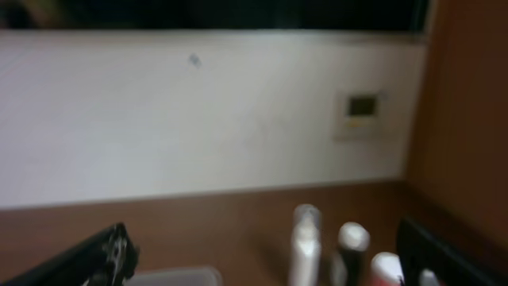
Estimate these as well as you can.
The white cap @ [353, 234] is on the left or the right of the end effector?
Right for the white cap @ [353, 234].
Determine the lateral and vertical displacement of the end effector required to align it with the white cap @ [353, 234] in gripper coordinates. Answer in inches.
Go 5.6 in to the right and 7.7 in down.
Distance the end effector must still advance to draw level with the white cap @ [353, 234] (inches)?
Looks like 7.9 in.
